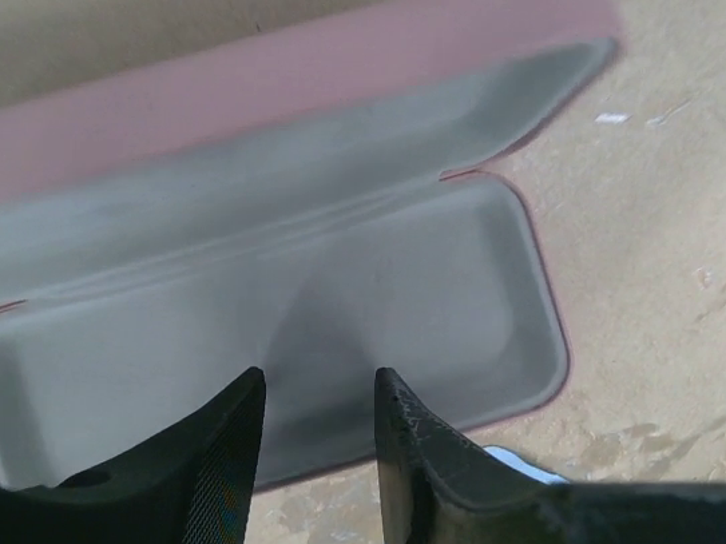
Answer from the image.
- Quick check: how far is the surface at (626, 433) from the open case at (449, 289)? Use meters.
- Roughly 0.113 meters.
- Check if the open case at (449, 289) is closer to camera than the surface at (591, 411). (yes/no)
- Yes.
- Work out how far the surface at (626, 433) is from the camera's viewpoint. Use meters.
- Close to 0.212 meters.
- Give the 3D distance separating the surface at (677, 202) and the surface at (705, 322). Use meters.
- Roughly 0.053 meters in a straight line.
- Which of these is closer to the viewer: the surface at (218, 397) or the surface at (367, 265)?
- The surface at (218, 397), by the look of it.
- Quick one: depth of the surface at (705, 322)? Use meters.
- Depth: 0.196 meters.
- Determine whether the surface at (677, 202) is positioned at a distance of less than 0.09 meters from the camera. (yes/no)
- No.
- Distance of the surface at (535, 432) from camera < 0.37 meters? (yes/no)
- Yes.
